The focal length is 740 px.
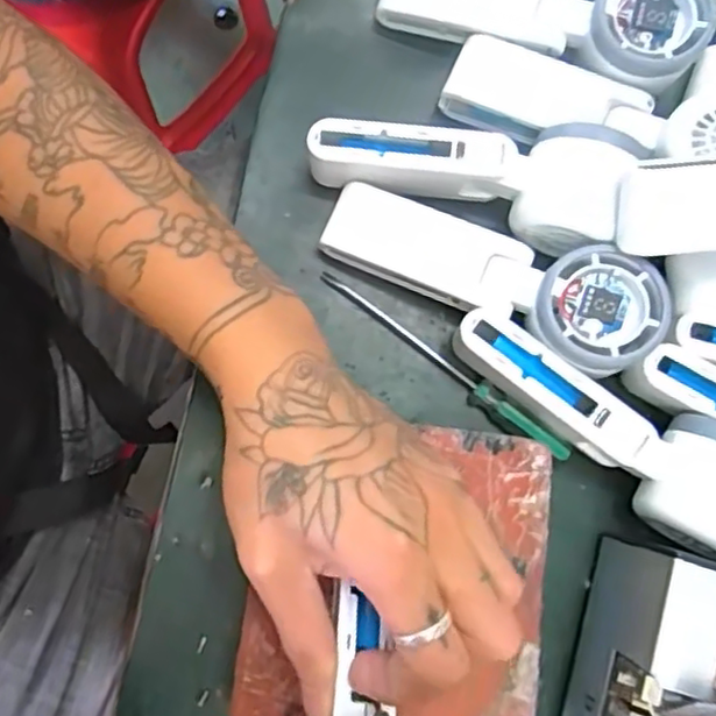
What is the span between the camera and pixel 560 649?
1.263ft

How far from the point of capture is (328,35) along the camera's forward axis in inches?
16.10

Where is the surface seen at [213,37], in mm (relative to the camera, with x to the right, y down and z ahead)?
(-247, -546, 1195)

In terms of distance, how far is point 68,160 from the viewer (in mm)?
313

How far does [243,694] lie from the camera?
0.335 meters

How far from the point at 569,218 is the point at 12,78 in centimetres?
26.7

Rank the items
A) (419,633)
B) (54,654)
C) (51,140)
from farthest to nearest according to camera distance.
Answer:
(54,654) → (51,140) → (419,633)

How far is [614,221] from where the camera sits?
35.2 cm

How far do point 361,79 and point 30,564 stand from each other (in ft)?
1.264

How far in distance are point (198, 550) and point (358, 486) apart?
14.1 centimetres

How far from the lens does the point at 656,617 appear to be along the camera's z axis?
0.324 meters

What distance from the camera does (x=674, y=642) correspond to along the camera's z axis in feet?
1.029

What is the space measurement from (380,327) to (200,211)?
0.391ft

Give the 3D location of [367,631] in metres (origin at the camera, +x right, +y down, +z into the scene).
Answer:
(0.002, 0.107, 0.305)

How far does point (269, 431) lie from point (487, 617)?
0.339 feet

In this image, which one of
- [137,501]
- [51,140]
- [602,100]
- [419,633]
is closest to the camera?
[419,633]

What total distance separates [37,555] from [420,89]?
0.402m

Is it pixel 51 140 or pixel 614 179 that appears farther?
pixel 614 179

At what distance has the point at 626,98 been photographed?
383 mm

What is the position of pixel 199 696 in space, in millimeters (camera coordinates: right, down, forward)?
(-78, 163, 368)

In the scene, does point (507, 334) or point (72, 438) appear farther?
point (72, 438)

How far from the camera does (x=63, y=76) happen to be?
320 mm

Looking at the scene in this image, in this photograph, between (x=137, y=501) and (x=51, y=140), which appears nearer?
(x=51, y=140)
